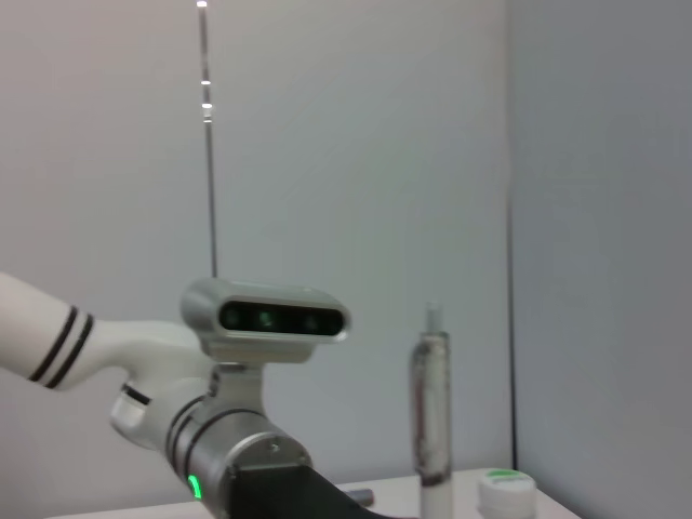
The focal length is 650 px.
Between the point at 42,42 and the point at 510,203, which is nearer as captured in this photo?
the point at 42,42

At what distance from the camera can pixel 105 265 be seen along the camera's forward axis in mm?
765

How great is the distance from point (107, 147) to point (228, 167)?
13.8 centimetres

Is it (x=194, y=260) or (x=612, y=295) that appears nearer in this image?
(x=612, y=295)

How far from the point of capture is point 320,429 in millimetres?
841

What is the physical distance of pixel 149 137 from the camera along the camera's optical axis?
2.532 ft

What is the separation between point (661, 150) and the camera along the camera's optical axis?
2.003 feet

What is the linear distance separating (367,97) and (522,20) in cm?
21.9

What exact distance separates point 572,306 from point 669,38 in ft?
0.980

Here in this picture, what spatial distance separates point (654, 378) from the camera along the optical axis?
62.6 cm

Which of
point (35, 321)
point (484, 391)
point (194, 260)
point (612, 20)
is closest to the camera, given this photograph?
point (35, 321)

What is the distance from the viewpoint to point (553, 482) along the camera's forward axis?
80.1 cm

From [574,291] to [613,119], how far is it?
193mm

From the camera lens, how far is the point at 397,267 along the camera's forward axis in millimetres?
858

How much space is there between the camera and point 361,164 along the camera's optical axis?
2.758 feet

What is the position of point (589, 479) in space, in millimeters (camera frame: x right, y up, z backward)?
(261, -241, -730)

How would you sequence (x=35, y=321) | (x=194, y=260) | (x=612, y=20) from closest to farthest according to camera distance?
1. (x=35, y=321)
2. (x=612, y=20)
3. (x=194, y=260)

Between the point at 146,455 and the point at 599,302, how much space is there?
550 millimetres

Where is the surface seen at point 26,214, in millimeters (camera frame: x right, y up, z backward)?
(-366, 52, -741)

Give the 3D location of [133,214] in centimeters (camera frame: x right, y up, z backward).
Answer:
(-25.7, 5.5, -77.1)

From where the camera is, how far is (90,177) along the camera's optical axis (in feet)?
2.482

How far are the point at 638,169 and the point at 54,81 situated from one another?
2.066ft

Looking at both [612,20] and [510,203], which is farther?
[510,203]
